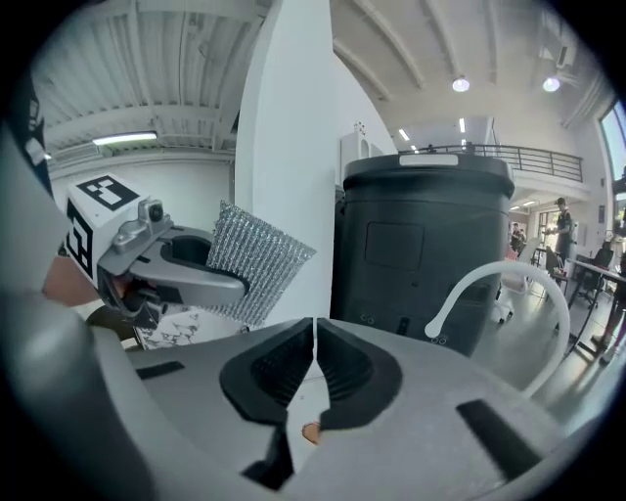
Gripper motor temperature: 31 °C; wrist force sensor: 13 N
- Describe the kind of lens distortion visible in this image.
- Strong fisheye distortion with dark corners
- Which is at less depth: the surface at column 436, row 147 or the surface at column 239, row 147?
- the surface at column 239, row 147
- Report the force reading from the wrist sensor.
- The wrist force sensor reads 13 N.
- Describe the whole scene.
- A wide-angle view from a gripper shows its gray jaws with black pads in the foreground, with a large dark lidded bin behind them. On the left, another gripper carrying a cube with black-and-white markers is next to a sheet of silvery, bubbly-textured material. The background is a bright indoor space with white walls, a beamed ceiling, an upper-level railing and people on the right.
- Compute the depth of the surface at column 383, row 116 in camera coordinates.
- about 3.745 metres
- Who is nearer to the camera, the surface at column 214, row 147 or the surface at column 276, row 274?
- the surface at column 276, row 274
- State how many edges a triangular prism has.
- Nine edges
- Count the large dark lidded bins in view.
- One
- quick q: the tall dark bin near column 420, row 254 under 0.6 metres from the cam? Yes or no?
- yes
